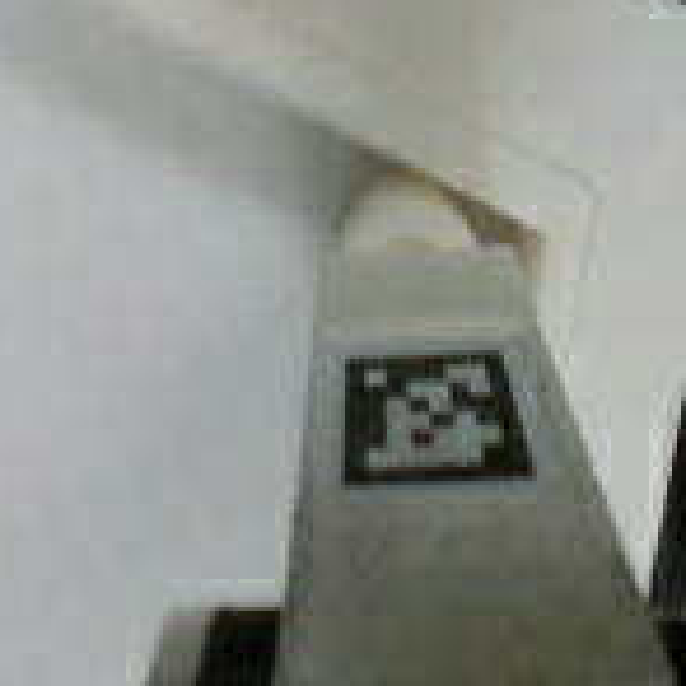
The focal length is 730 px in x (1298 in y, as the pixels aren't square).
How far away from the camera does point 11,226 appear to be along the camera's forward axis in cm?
15.6

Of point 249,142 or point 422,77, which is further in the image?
point 249,142

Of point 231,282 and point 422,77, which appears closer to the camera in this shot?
point 422,77

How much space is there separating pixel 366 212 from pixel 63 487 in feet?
0.248

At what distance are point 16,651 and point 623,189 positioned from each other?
0.137 m

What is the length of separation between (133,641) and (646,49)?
0.124 metres

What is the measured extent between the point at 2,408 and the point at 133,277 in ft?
0.106

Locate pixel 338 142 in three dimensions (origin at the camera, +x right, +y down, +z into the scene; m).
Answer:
(-0.001, -0.023, 0.149)

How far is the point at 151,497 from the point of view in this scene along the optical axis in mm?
162

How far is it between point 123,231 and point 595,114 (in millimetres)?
94

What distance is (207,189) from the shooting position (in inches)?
5.98

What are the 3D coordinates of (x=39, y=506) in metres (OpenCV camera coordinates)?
(-0.064, 0.019, 0.164)

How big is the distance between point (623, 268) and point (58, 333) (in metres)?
0.112

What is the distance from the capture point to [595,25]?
0.381 ft

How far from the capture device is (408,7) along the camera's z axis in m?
0.118

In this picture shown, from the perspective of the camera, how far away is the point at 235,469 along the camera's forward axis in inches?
6.28

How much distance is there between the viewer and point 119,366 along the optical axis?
0.158 metres

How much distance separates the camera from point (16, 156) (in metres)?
0.154

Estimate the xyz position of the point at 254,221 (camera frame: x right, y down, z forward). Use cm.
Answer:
(-1.8, -1.4, 15.2)

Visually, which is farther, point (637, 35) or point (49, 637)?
point (49, 637)

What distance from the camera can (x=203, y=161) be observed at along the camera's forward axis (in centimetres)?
15.1
